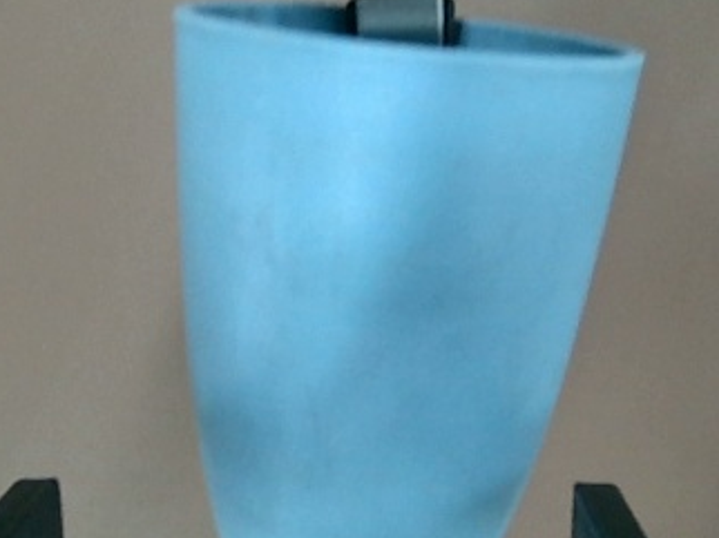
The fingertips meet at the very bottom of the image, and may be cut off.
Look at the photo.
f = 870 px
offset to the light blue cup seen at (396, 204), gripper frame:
right by 1 cm / up by 7 cm / back by 3 cm
